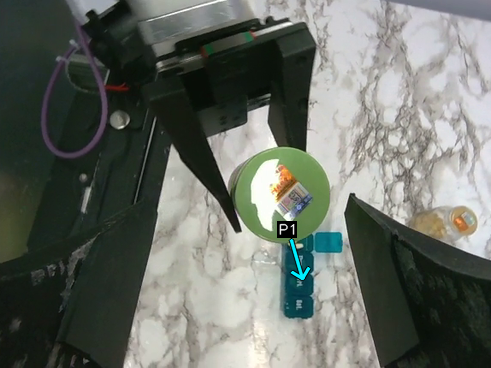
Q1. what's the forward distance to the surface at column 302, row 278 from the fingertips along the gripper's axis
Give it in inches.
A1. 3.7

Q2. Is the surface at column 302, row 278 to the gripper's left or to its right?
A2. right

